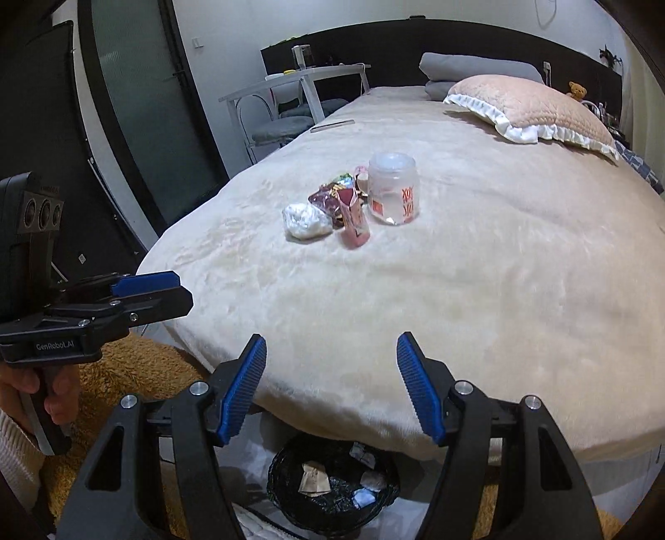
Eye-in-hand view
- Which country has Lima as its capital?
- Peru
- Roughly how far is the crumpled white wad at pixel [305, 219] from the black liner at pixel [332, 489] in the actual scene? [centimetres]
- 57.9 centimeters
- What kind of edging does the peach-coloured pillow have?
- A white ruffled trim
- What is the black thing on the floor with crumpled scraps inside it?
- It is a trash bin lined with a black bag.
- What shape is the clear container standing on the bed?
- Cylindrical
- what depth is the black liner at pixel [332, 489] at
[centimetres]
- 43.8 centimeters or so.
